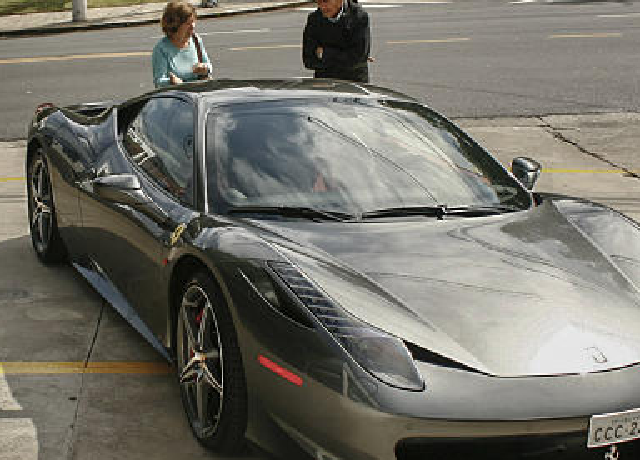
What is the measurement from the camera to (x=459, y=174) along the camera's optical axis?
480 cm

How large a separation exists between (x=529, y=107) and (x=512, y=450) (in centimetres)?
910

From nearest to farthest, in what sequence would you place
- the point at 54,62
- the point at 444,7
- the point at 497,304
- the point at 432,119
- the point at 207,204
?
the point at 497,304
the point at 207,204
the point at 432,119
the point at 54,62
the point at 444,7

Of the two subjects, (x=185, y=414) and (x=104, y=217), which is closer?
(x=185, y=414)

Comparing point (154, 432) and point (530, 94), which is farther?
point (530, 94)

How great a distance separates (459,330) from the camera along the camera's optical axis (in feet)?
11.6

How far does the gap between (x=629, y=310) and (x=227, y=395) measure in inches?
58.0

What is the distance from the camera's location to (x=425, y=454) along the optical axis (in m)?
3.35

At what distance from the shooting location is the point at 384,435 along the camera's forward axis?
3.30m

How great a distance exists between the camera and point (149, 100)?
18.5 ft

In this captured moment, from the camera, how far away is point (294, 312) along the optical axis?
142 inches

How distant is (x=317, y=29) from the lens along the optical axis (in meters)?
8.20

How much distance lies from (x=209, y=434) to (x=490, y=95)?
9384 mm

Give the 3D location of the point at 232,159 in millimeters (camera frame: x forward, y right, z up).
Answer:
(4637, -384, 311)

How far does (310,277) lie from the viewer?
12.4 ft

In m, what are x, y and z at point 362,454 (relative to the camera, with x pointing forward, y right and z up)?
(3.34, 0.13, -0.70)

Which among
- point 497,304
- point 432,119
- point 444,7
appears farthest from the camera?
point 444,7

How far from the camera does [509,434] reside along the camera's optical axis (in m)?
3.28

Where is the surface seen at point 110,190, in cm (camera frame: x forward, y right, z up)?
(485, -96, 18)

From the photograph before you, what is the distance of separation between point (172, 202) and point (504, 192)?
1486 mm

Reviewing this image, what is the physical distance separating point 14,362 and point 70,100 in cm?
839

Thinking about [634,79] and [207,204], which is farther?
[634,79]

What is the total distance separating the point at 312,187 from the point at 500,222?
80cm
